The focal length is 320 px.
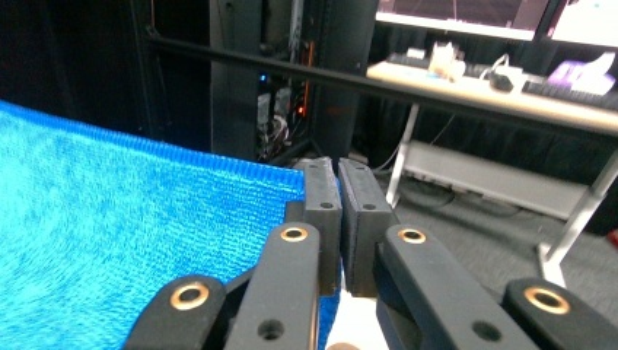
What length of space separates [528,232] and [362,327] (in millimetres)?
1614

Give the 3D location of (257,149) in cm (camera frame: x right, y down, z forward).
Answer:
(-26.1, -12.9, 161.9)

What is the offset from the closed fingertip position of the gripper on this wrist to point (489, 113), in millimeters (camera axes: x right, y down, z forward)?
(441, -160, 673)

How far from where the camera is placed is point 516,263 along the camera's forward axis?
1389 mm

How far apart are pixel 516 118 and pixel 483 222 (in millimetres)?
1019

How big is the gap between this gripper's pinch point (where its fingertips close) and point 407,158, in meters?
1.482

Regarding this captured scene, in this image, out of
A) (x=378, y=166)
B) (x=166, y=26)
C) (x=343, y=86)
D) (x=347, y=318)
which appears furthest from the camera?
(x=378, y=166)

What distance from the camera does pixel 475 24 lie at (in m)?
1.173

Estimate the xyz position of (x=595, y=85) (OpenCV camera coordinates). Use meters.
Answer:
(0.888, -0.277, 0.974)

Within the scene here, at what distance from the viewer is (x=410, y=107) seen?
1.755 m

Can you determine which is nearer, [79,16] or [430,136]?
[79,16]

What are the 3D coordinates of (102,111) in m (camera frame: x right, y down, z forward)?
(-0.819, -0.252, 1.253)

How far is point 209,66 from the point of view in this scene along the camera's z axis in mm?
1266

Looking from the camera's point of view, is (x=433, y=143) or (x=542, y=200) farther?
(x=433, y=143)

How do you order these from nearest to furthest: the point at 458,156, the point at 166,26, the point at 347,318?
the point at 347,318, the point at 166,26, the point at 458,156

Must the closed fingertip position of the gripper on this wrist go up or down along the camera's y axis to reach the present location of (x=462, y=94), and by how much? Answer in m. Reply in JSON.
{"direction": "up", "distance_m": 0.236}

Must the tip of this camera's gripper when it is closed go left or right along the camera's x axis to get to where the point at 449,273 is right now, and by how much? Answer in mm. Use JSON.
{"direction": "right", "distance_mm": 17}

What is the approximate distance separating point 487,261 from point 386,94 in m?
0.967

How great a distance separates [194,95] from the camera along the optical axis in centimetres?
135.9

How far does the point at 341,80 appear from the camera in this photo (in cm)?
92.1

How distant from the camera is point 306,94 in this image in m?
1.919

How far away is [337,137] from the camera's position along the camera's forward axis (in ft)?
5.252

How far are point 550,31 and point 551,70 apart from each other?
0.386 meters

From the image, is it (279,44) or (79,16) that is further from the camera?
(279,44)

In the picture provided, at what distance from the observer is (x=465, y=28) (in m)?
1.190

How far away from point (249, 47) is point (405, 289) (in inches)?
59.85

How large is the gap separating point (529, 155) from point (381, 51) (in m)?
0.938
